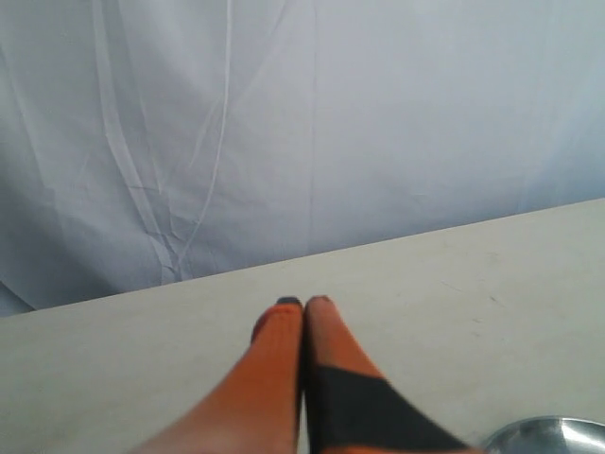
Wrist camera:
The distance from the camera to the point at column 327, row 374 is 8.0 centimeters.
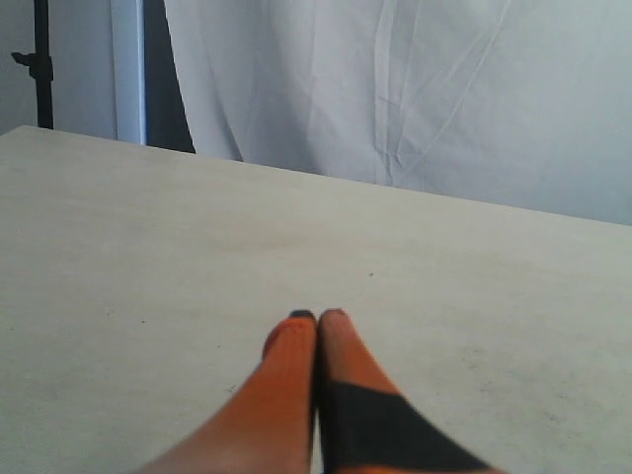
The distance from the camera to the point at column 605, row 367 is 42.9 centimeters.
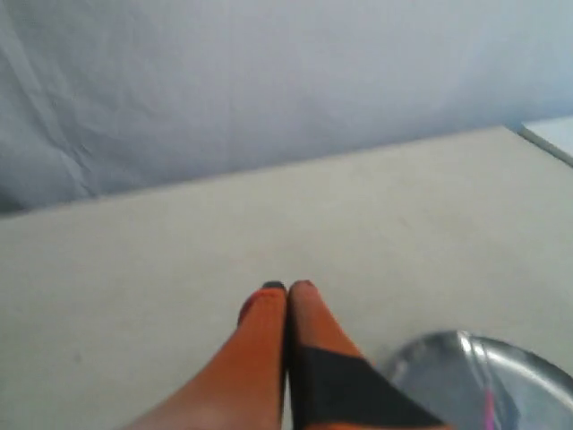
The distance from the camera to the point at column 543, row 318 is 54.9 centimeters.
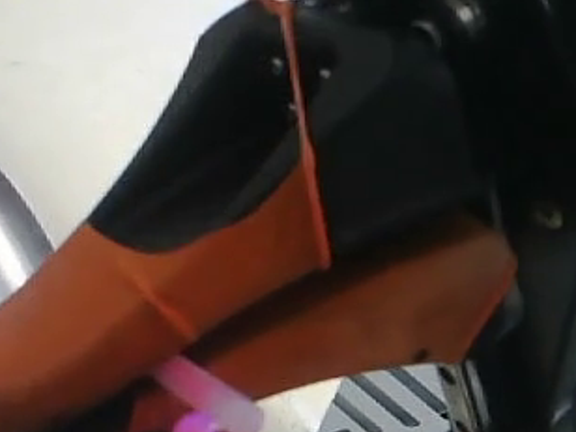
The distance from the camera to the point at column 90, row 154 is 52.2 centimeters.
